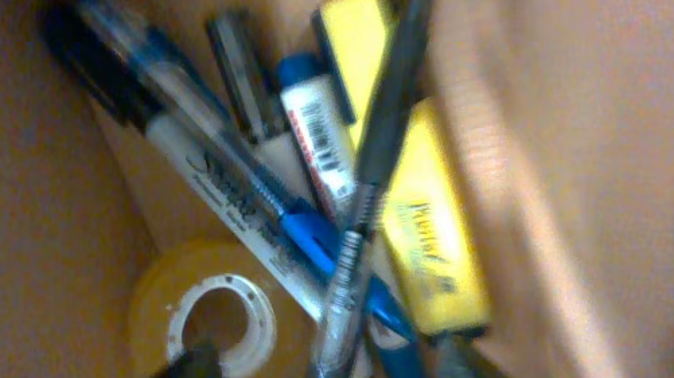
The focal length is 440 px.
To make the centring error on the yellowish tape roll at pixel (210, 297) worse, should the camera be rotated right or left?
Right

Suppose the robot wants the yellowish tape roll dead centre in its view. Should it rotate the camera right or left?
Left

